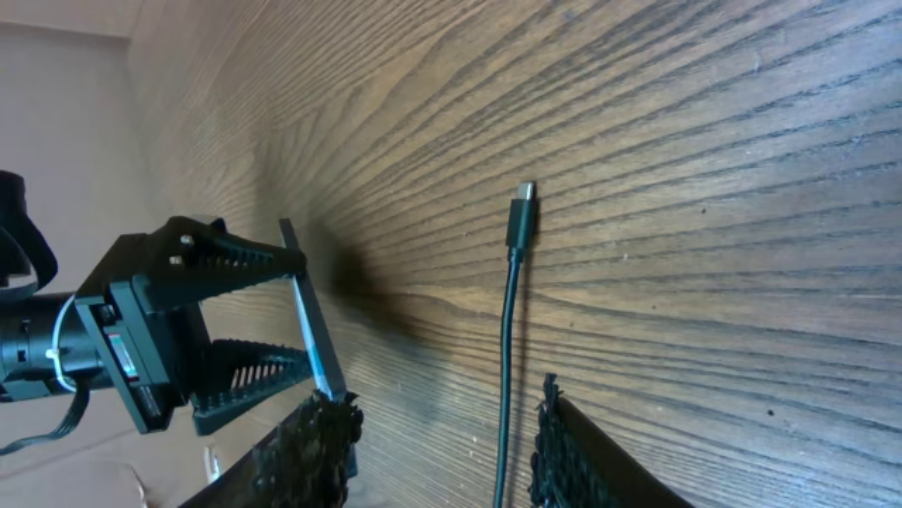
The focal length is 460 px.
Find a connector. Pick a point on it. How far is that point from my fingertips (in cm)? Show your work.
Where the fingertips would meet: at (446, 420), depth ≈ 9.5 cm
Connector: at (524, 205), depth ≈ 18.5 cm
Forward = object depth - fingertip depth = 18.5 - 9.5 = 9.0 cm
Right of the fingertips ≈ 3.2 cm
Down from the fingertips ≈ -5.4 cm
Total distance = sqrt(forward^2 + right^2 + down^2) = sqrt(9.0^2 + 3.2^2 + (-5.4)^2) = 11.0 cm
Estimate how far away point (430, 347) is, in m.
0.26
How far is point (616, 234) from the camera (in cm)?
16.5
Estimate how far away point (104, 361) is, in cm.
22.8
